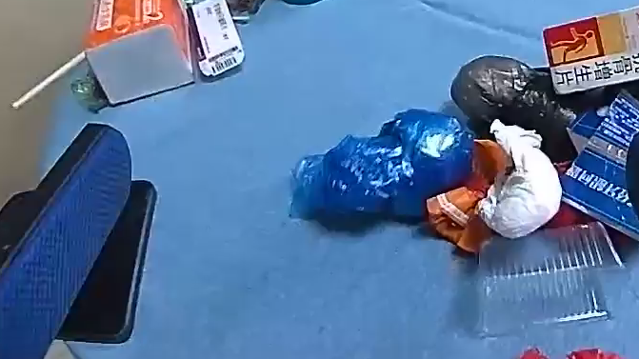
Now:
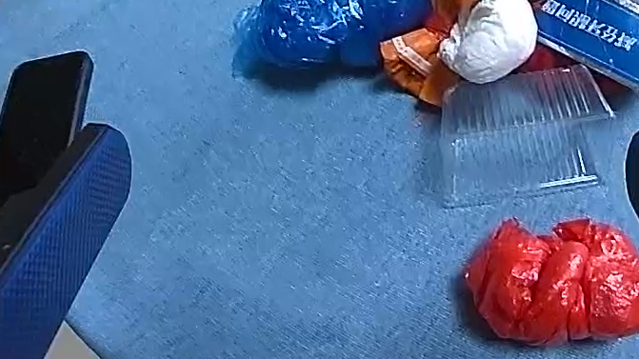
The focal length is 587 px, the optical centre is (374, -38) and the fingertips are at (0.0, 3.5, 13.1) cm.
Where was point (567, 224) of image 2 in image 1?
[579, 353]
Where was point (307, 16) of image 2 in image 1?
[365, 173]
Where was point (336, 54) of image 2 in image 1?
[389, 207]
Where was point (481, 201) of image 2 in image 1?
[507, 332]
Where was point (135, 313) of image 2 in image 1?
out of view
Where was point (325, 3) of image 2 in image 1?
[381, 162]
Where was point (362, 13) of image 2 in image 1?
[412, 173]
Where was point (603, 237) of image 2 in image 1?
out of view
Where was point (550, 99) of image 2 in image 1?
[570, 249]
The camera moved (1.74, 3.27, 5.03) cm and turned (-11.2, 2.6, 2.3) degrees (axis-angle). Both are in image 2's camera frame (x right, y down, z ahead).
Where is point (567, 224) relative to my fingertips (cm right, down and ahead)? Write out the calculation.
In image 1: (579, 353)
Lens distortion: too large to triangulate
Estimated depth ~ 23.7 cm
Right of the camera ~ 8.7 cm
Down from the camera ~ 11.9 cm
From the fingertips = (right, down, depth) - fingertips = (8.7, 11.9, 23.7) - (0.0, 3.5, 13.1) = (8.7, 8.4, 10.6) cm
Between the fingers? no
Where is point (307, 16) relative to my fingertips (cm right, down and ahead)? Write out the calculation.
In image 1: (365, 173)
Lens distortion: too large to triangulate
Estimated depth ~ 31.1 cm
Right of the camera = (x - centre x) * depth / focal length = (307 - 374) * 31.1 / 587 = -3.5 cm
Down from the camera = (y - centre y) * depth / focal length = (16 - (-38)) * 31.1 / 587 = 2.9 cm
From the fingertips = (right, down, depth) - fingertips = (-3.5, 2.9, 31.1) - (0.0, 3.5, 13.1) = (-3.5, -0.6, 18.0) cm
Between the fingers? no
